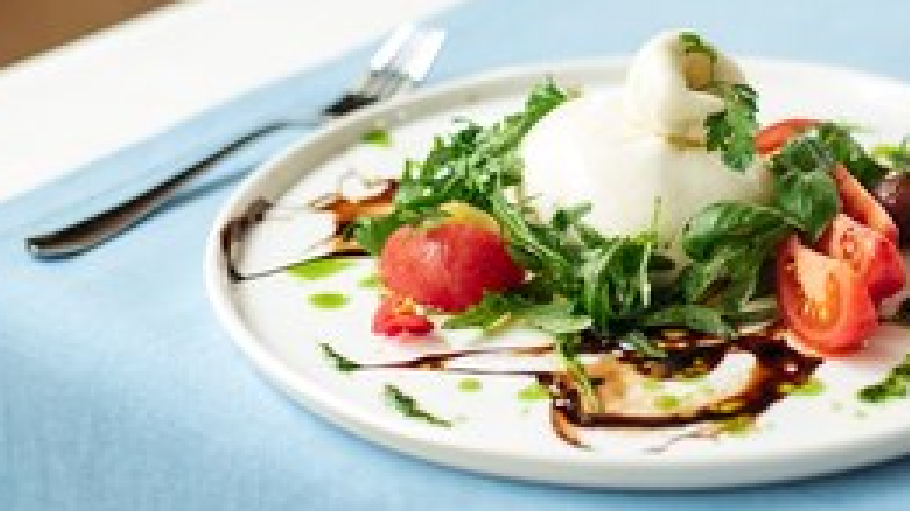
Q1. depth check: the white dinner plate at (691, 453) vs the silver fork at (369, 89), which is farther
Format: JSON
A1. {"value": "silver fork"}

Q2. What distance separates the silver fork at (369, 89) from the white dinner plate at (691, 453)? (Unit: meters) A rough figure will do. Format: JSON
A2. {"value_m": 0.28}

